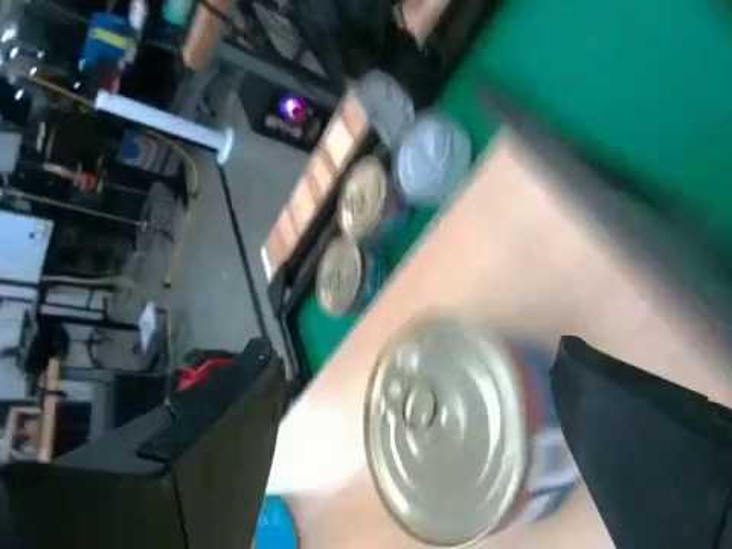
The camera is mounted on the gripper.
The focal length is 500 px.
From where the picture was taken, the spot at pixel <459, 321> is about 0.19 meters away.
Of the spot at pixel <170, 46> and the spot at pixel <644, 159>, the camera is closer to the spot at pixel <644, 159>.
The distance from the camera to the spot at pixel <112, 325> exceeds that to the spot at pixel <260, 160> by 1.07 meters.
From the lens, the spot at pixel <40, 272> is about 3.78 meters away.
